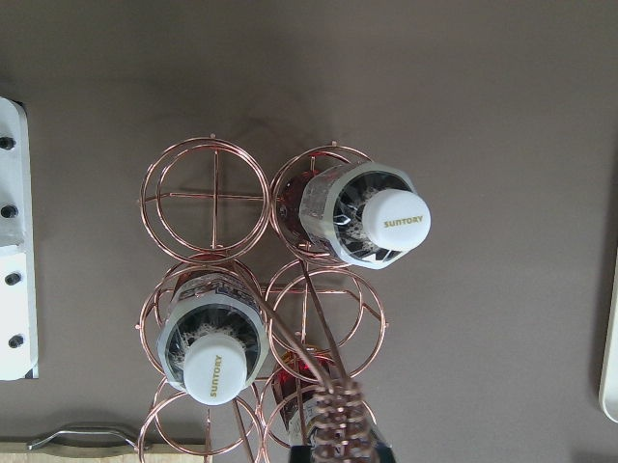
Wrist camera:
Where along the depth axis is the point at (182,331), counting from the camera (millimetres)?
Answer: It's about 246 millimetres away.
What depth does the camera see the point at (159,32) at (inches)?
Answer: About 15.5 inches.
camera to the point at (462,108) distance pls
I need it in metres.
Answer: About 0.425 metres from the camera.
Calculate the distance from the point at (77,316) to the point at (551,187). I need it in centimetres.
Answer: They're about 47.7 centimetres apart.
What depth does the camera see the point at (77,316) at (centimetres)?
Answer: Approximately 42.6 centimetres.
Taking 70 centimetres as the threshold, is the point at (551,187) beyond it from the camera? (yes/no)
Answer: No
